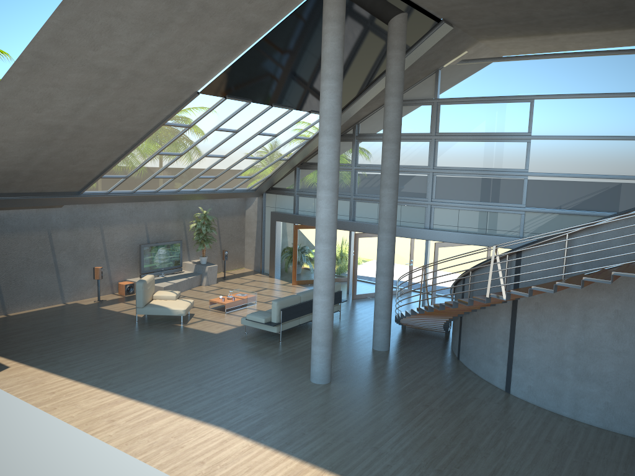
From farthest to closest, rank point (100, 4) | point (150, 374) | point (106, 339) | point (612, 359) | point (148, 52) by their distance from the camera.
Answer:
point (106, 339)
point (150, 374)
point (148, 52)
point (612, 359)
point (100, 4)

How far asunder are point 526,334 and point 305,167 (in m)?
10.1

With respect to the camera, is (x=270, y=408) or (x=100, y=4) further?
(x=270, y=408)

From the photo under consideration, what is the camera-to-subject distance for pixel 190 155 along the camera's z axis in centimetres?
1381

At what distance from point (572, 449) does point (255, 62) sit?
8.44 meters

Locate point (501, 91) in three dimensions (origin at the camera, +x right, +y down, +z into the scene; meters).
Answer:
(4.63, -3.68, 13.79)

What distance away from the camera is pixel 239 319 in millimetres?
13759

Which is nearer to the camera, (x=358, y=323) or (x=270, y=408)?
(x=270, y=408)

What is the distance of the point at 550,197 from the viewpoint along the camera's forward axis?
13.5 metres

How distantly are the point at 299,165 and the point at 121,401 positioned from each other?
421 inches

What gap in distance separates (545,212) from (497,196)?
1218 mm

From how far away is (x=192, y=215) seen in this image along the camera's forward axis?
18.2m

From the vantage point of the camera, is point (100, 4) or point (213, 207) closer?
point (100, 4)

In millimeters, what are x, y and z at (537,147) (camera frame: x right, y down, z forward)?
(5389, -2227, 13481)

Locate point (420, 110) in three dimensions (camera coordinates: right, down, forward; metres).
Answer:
(2.82, -3.47, 15.00)

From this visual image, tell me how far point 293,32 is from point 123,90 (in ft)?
10.6

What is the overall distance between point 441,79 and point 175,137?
7121mm

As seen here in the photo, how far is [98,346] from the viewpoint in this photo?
11.4 m

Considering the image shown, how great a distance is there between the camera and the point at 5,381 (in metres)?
9.50

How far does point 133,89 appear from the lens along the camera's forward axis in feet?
32.6

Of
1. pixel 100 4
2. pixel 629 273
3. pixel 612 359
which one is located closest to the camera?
pixel 629 273

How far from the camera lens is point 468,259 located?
50.3ft

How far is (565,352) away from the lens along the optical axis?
8802 mm
